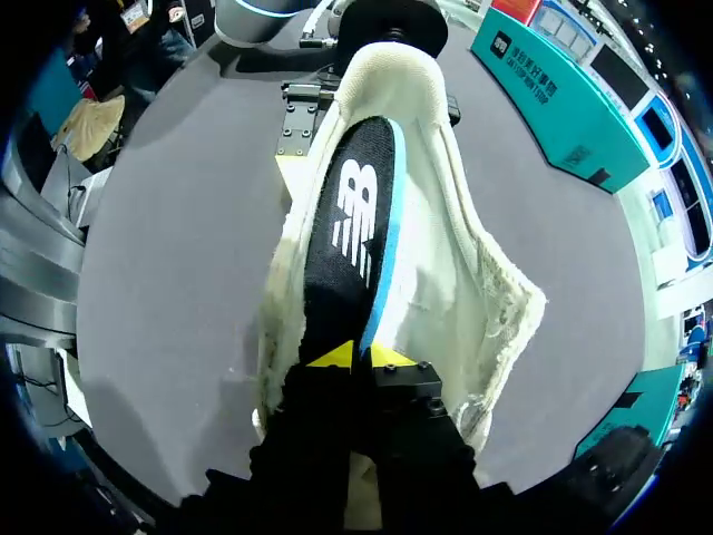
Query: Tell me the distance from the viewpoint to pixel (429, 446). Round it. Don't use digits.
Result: Two inches.
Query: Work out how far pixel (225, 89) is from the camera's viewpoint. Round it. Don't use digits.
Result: Nine inches.
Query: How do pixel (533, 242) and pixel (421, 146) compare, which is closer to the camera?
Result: Pixel (421, 146).
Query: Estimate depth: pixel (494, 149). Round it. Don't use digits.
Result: Nine inches.
